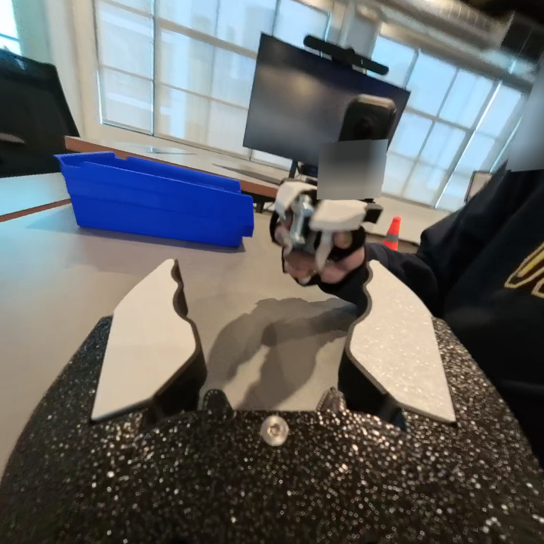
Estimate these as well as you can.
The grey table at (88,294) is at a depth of 0.24 m.
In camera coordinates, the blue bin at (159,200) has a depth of 0.37 m.
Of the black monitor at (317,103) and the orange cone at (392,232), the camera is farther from the black monitor.
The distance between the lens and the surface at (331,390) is 0.17 m.
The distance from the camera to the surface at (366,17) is 3.00 m.
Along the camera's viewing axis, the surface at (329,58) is 2.29 m out.
